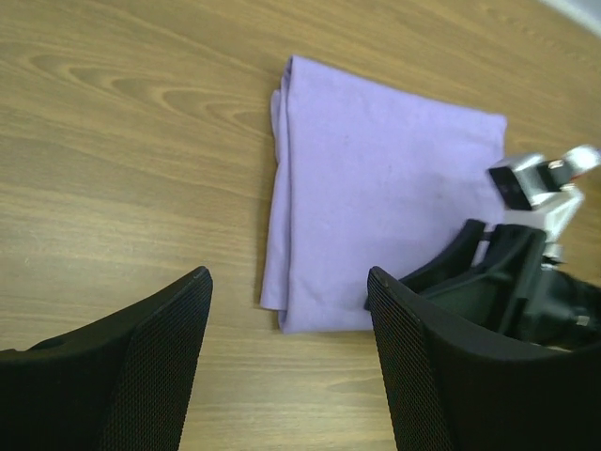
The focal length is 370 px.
relative depth point x=455, y=176 wrt point x=254, y=433 ... 103 mm
point x=382, y=118-point x=474, y=102 closer to camera ... Point x=382, y=118
measured distance point x=254, y=433 to point x=474, y=102 ... 412 mm
point x=422, y=241 depth from viewpoint ... 336 mm
proximity winner point x=62, y=51 vs point x=492, y=87 ... Point x=62, y=51
